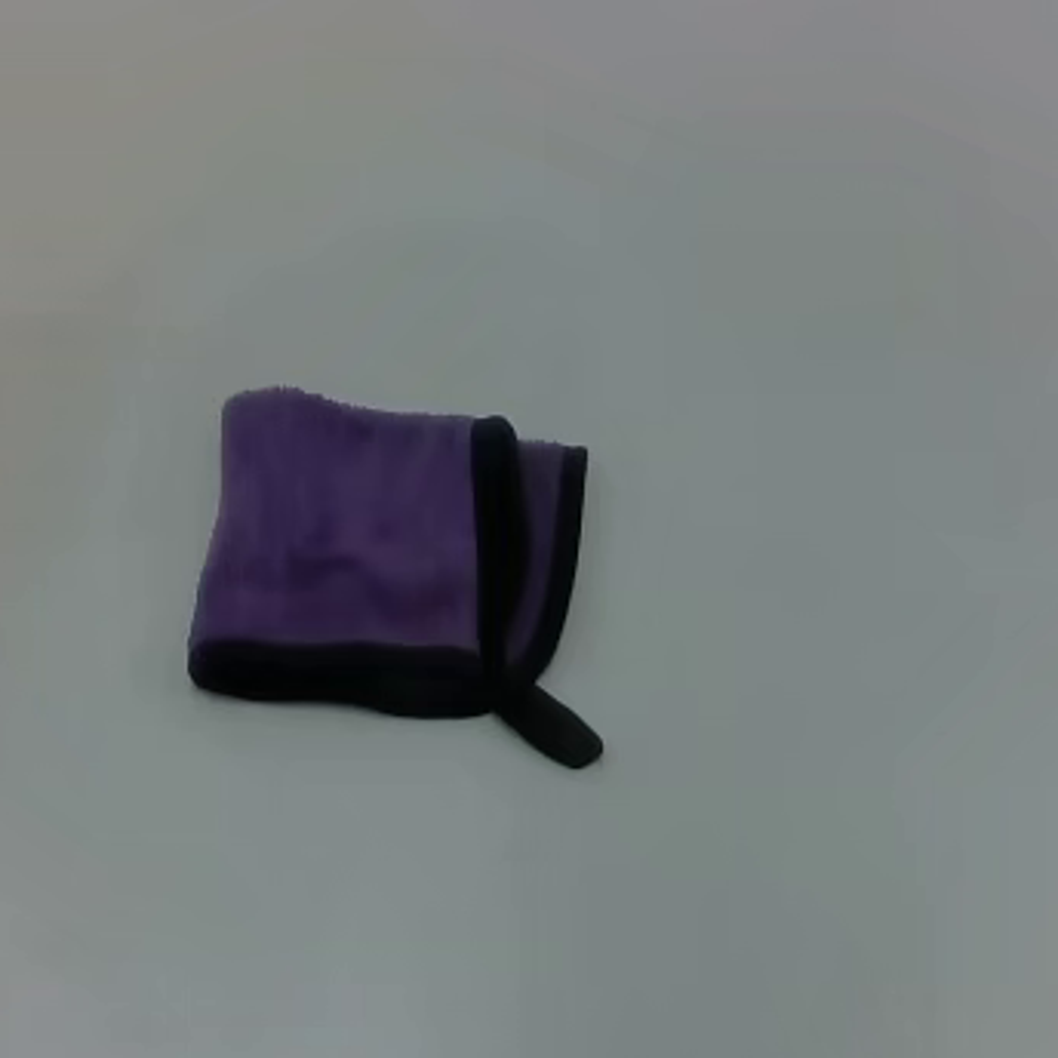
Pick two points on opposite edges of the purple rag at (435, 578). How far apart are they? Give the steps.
True size ≈ 11.2 cm
Edge pixels: (210, 546), (566, 597)
Size in pixels = √((566 − 210)² + (597 − 546)²) = 360 px
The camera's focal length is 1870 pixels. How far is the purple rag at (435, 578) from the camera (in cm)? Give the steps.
Distance = focal length × true size ÷ size in pixels = 1870 × 11.2 ÷ 360 = 58.2 cm
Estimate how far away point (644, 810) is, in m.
0.552
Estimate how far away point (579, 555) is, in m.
0.600
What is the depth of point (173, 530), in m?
0.604
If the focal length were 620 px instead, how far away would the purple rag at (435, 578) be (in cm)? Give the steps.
Distance = focal length × true size ÷ size in pixels = 620 × 11.2 ÷ 360 = 19.3 cm
